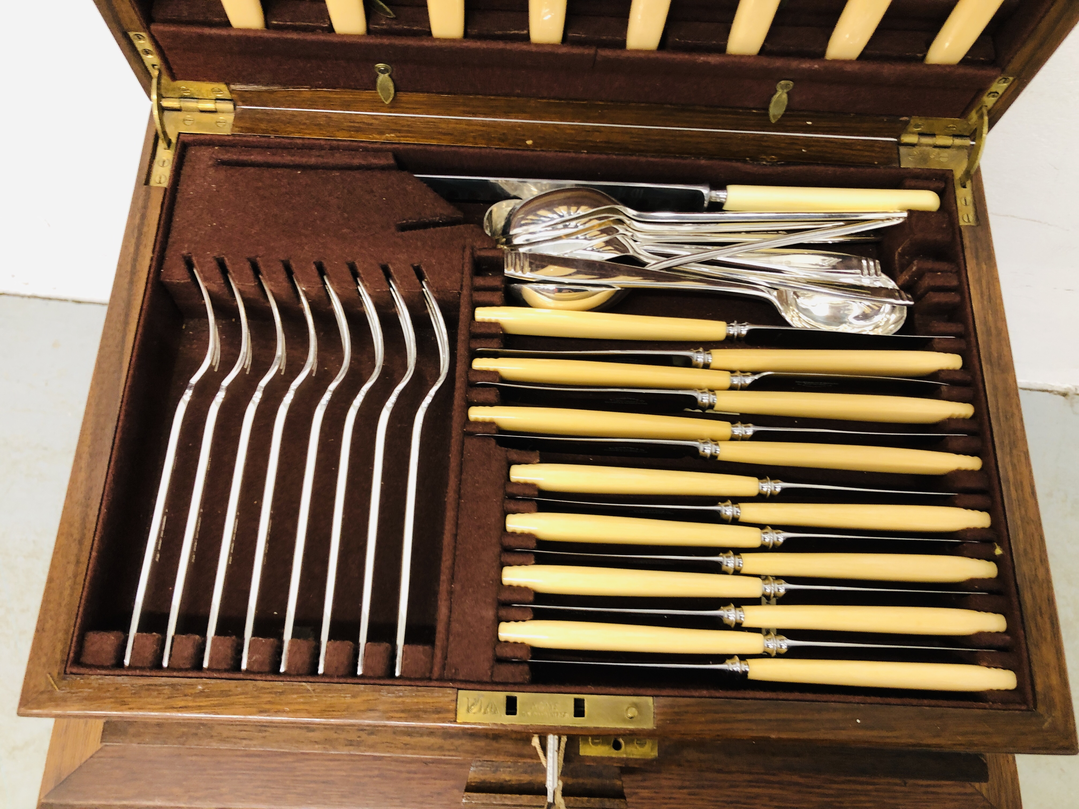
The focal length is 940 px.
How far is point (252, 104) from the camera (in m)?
0.500
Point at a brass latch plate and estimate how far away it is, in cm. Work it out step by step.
Position in the image: (555, 709)
Opposite edges: (458, 706), (654, 713)
Apparent span = √((654 − 458)² + (713 − 706)²) = 196 px
True span ≈ 8.4 cm
Depth = focal length × true span / apparent span = 940 × 8.4 / 196 = 40.3 cm
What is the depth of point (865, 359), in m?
0.466
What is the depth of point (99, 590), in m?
0.423
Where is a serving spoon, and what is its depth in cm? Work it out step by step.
Position in the image: (622, 277)
Opposite edges: (505, 271), (903, 316)
Apparent span = √((903 − 505)² + (316 − 271)²) = 401 px
True span ≈ 20.8 cm
Depth = focal length × true span / apparent span = 940 × 20.8 / 401 = 48.8 cm
